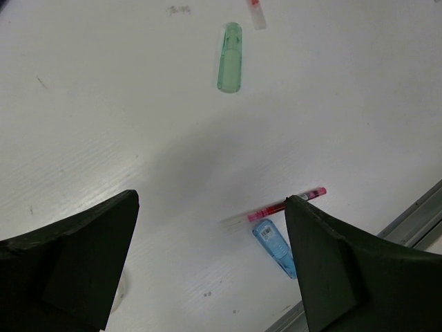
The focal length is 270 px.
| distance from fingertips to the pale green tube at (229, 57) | 0.23 m |
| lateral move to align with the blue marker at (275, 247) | Right: 0.07 m |
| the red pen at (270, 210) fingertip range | 0.20 m |
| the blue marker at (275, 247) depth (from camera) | 0.32 m |
